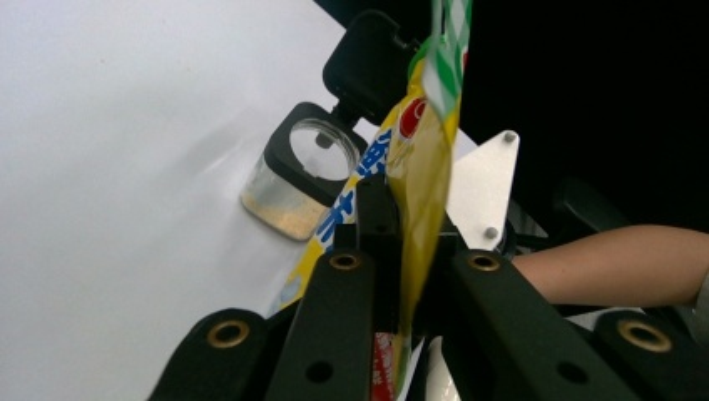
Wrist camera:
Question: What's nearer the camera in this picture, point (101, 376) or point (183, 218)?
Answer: point (101, 376)

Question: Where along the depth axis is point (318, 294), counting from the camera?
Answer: 2.6 inches

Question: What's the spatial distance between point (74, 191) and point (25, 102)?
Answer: 3.1 inches

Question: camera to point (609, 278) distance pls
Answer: 12.9 inches

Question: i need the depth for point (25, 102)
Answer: 10.2 inches

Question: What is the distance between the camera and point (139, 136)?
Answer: 11.5 inches

